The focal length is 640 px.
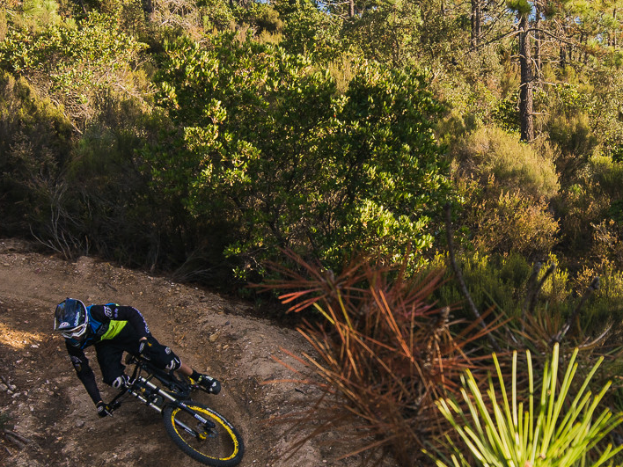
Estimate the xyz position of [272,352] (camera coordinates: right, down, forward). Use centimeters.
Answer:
(-46, 156, 851)

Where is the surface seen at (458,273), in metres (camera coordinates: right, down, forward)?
(0.49, 0.13, 2.06)

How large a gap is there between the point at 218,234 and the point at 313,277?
9.04 meters

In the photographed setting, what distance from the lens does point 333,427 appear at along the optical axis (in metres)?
2.05

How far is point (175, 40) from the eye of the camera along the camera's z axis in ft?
30.1

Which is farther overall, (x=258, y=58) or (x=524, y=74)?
(x=524, y=74)

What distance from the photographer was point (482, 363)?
205 centimetres

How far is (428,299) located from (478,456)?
3.30 ft

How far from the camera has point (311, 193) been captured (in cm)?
876

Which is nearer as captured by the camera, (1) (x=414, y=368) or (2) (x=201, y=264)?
(1) (x=414, y=368)

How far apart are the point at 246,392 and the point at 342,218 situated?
249 cm

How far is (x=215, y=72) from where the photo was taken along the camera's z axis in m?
8.72

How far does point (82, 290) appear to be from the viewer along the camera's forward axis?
10200 millimetres

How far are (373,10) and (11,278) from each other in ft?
49.3

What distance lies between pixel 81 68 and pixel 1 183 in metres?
6.16

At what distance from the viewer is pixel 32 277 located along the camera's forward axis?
1061cm

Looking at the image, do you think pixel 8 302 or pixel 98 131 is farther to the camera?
pixel 98 131

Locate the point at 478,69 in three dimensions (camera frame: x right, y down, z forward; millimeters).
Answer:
(5632, -5493, 20852)

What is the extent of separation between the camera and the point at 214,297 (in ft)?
33.3

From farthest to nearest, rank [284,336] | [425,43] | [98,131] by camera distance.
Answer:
[425,43]
[98,131]
[284,336]

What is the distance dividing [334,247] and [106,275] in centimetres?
422

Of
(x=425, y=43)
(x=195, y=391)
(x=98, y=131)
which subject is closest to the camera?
(x=195, y=391)

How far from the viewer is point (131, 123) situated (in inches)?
582
